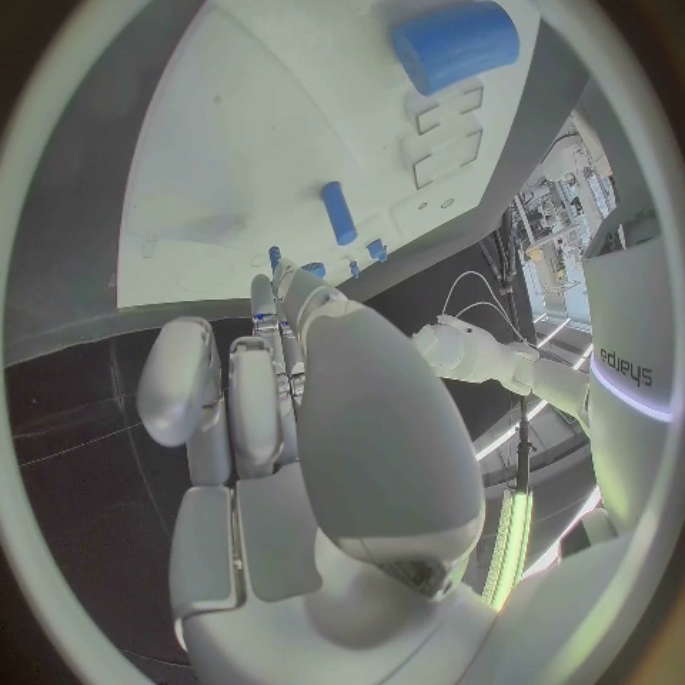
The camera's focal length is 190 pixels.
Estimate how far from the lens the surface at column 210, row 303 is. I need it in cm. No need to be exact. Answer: 24
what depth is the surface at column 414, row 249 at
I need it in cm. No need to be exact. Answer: 41
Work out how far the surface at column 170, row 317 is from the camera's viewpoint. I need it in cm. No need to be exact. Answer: 21
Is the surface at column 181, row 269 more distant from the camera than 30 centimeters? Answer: nope
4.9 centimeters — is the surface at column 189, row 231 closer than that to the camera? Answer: nope
